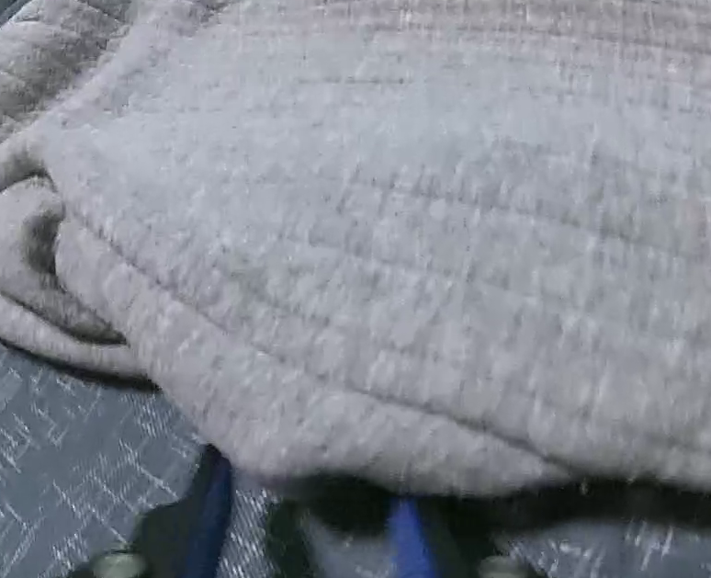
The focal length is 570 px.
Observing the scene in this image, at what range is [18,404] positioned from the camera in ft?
0.56

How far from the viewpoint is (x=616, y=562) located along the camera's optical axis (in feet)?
0.34

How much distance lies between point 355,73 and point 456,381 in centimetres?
13.1

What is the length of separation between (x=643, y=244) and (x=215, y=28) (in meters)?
0.22

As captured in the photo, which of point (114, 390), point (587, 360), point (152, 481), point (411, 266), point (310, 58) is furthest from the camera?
point (310, 58)

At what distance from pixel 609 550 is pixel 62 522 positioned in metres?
0.15

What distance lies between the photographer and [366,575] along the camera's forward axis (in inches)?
4.63

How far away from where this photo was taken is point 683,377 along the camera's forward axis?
0.09 metres

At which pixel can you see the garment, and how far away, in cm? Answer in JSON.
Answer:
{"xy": [494, 204], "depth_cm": 11.9}

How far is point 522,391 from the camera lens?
0.307 feet

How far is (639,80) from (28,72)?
26.6cm

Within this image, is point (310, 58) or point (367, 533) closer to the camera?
point (367, 533)

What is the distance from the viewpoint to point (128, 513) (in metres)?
0.14

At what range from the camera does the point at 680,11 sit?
0.16 m

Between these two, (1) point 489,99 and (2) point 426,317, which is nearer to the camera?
(2) point 426,317

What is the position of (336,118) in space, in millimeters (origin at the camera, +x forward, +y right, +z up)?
(168, -5, 52)

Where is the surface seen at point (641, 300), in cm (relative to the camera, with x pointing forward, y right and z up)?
(9.7, 5.4, -0.1)

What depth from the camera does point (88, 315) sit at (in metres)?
0.16
